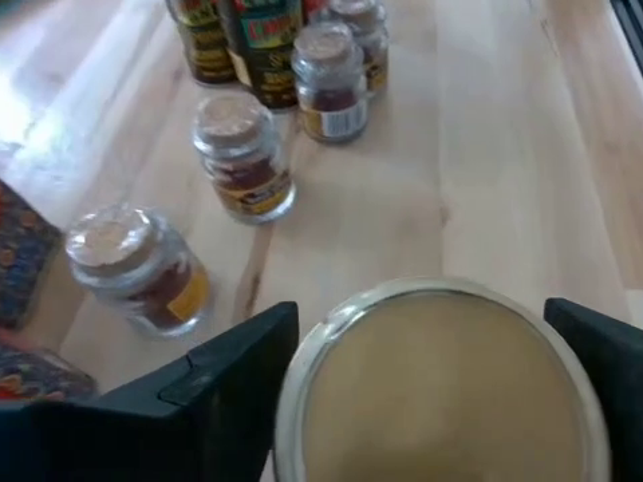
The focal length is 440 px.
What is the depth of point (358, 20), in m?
0.245
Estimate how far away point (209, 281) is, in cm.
21.7
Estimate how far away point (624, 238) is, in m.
0.226
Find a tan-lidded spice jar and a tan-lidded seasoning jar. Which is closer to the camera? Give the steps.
Tan-lidded spice jar: pixel (137, 267), depth: about 16.2 cm
Tan-lidded seasoning jar: pixel (235, 135), depth: about 19.3 cm
Comparison: 16.2 < 19.3
Closer: tan-lidded spice jar
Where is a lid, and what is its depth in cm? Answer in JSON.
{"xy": [110, 243], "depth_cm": 16.0}
